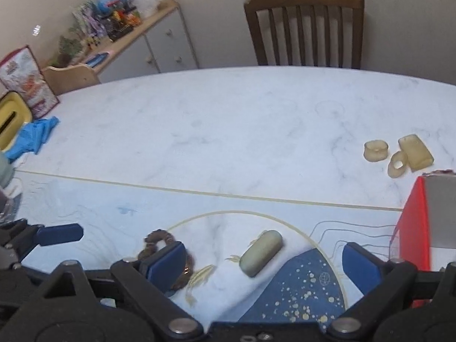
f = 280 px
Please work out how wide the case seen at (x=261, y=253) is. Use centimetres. 2.5 cm
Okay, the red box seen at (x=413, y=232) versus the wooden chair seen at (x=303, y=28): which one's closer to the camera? The red box
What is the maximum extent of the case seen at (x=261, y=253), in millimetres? 52 mm
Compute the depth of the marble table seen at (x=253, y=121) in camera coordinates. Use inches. 16.2 in
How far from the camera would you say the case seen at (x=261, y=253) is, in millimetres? 259 mm
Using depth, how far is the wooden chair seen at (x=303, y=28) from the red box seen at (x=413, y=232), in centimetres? 103.4 cm
